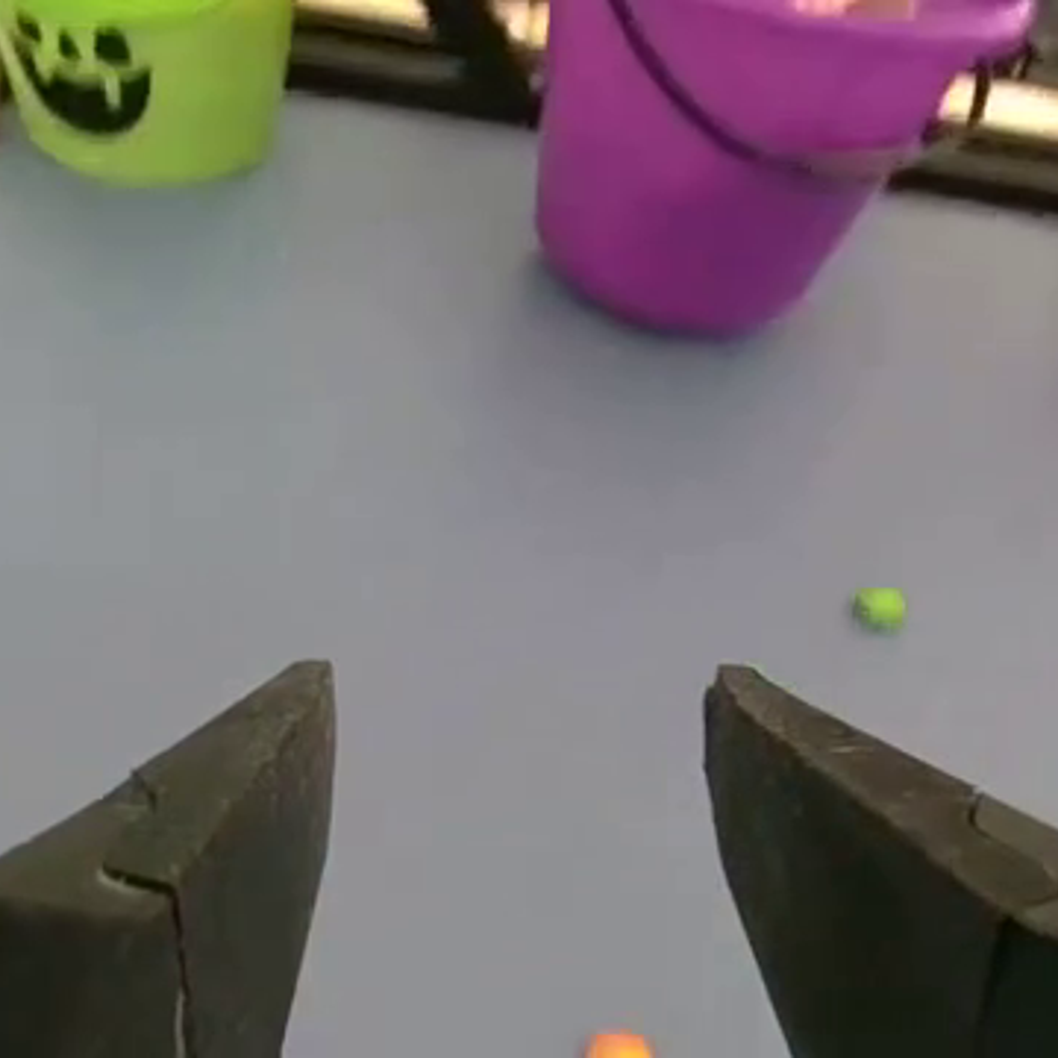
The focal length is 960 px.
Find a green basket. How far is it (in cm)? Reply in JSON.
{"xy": [148, 74], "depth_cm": 35.8}
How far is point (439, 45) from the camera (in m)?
0.485
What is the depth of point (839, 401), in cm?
36.5
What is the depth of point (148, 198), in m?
0.392
